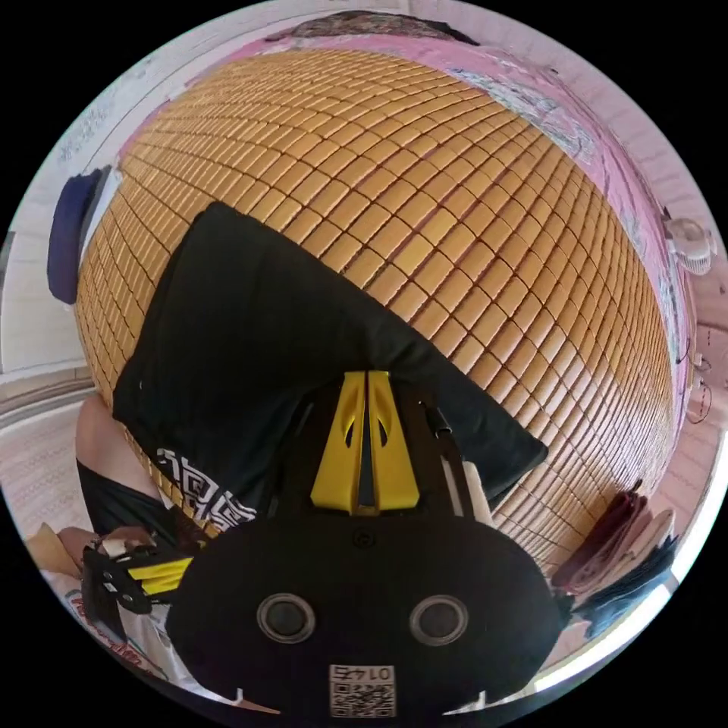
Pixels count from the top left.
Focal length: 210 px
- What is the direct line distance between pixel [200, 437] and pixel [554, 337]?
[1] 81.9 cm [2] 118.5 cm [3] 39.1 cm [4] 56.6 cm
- [3]
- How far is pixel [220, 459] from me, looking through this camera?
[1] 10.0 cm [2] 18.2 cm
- [2]
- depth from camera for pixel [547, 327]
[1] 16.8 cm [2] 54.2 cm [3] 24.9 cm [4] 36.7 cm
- [1]
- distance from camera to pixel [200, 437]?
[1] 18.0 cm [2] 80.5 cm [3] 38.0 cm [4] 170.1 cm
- [1]
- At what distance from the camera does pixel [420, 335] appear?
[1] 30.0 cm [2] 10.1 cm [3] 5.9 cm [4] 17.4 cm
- [4]
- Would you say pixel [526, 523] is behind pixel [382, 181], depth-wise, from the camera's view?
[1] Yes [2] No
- [1]
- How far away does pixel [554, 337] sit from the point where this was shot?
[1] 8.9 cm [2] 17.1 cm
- [2]
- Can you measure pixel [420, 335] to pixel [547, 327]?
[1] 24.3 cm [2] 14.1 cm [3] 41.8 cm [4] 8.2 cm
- [2]
